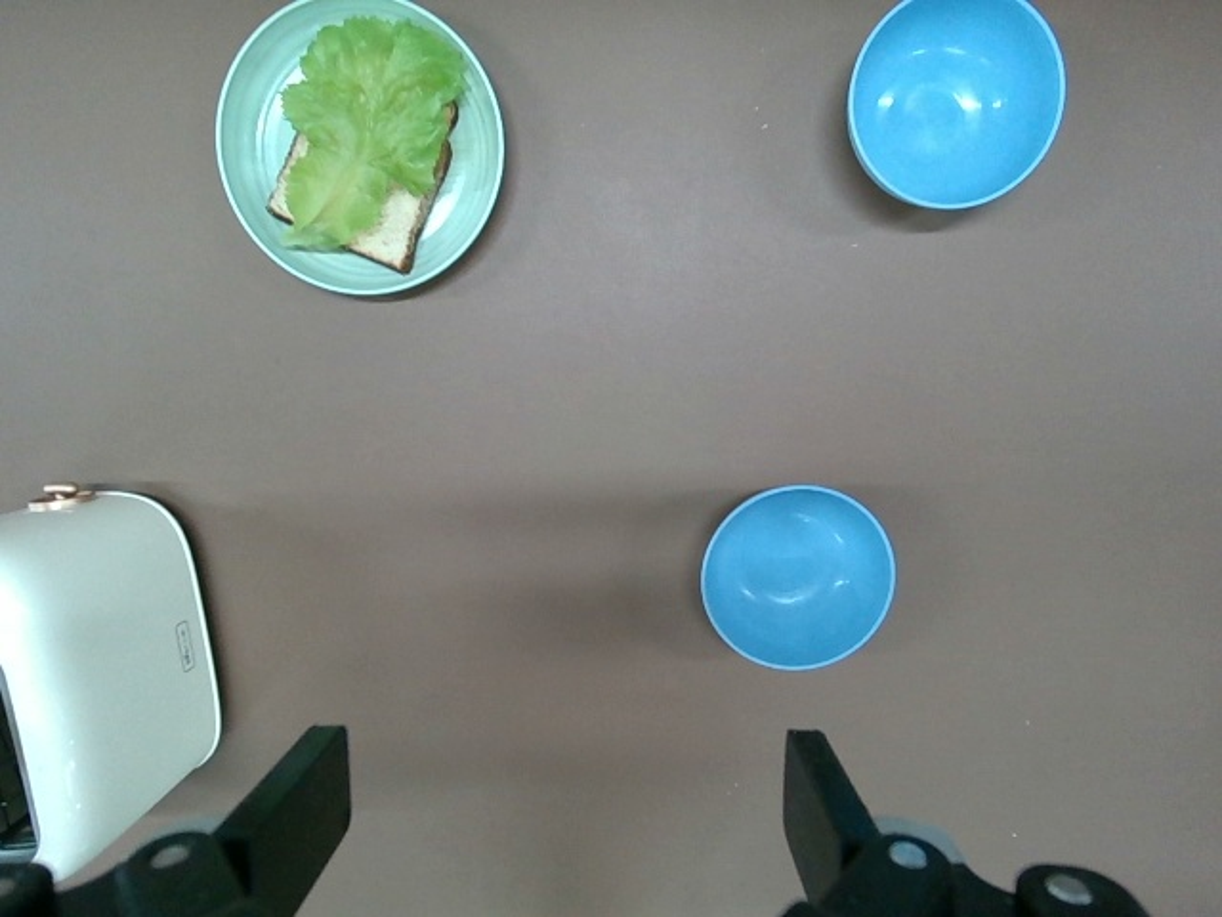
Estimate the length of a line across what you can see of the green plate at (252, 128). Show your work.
Real size ≈ 19.9 cm
Edge pixels: (216, 148), (503, 148)
Size in the image = 503 - 216 = 287 px
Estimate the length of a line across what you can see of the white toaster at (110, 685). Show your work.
Real size ≈ 24.1 cm
Edge pixels: (110, 491), (110, 843)
Size in the image = 843 - 491 = 352 px
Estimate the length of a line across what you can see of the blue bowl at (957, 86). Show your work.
Real size ≈ 13.0 cm
Edge pixels: (848, 105), (1062, 105)
Size in the image = 1062 - 848 = 214 px
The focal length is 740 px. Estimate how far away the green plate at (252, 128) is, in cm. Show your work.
Depth = focal length · real size / size in the image = 740 · 19.9 / 287 = 51.3 cm
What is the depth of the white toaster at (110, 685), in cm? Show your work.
Depth = focal length · real size / size in the image = 740 · 24.1 / 352 = 50.7 cm
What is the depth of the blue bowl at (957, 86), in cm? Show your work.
Depth = focal length · real size / size in the image = 740 · 13.0 / 214 = 45.0 cm
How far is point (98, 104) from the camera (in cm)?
52.4
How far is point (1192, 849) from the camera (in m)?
0.590
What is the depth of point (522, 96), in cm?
51.5
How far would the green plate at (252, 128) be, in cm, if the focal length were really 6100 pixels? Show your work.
Depth = focal length · real size / size in the image = 6100 · 19.9 / 287 = 423.0 cm
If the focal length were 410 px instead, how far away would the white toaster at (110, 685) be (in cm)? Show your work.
Depth = focal length · real size / size in the image = 410 · 24.1 / 352 = 28.1 cm
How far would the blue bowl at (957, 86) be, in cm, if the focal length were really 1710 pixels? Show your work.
Depth = focal length · real size / size in the image = 1710 · 13.0 / 214 = 103.9 cm
